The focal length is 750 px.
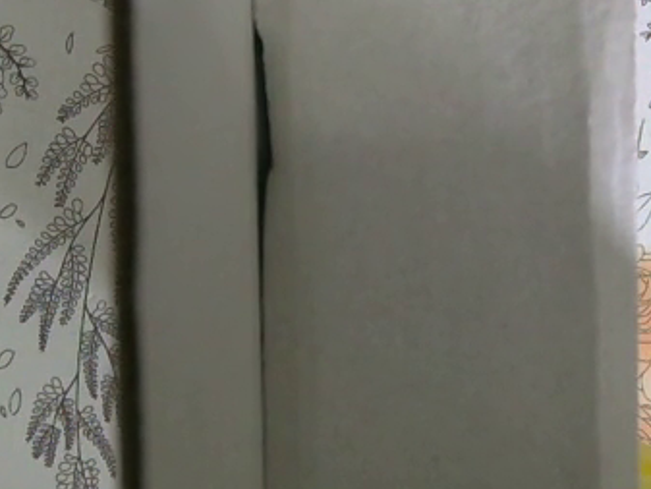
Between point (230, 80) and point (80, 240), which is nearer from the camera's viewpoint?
point (230, 80)

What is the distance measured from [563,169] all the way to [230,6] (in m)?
0.028

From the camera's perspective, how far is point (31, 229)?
0.616ft

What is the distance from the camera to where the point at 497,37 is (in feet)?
0.176

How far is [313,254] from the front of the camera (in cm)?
5.8

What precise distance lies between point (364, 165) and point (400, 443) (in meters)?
0.022

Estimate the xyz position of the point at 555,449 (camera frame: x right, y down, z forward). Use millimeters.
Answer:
(17, 15, 56)

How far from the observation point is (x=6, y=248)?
0.188m

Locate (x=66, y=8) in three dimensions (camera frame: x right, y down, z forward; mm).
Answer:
(-61, -56, 185)

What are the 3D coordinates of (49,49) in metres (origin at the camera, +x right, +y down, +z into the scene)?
(-0.065, -0.046, 0.185)

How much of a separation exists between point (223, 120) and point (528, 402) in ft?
0.103

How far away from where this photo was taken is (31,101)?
0.611 ft

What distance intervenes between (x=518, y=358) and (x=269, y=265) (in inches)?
0.80

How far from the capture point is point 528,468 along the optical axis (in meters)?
0.056

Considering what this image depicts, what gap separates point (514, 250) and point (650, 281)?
142mm

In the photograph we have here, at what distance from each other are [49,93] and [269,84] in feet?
0.470

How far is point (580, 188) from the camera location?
0.176 feet

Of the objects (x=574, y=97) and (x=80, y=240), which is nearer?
(x=574, y=97)

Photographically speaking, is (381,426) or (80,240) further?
(80,240)

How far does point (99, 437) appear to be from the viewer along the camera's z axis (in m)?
0.190

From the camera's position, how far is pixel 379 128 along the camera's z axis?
56mm
